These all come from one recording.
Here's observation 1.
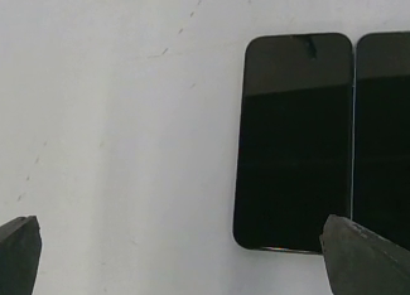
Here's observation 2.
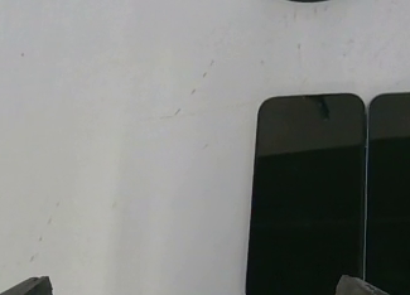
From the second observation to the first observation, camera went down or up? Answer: down
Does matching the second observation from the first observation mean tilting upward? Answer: yes
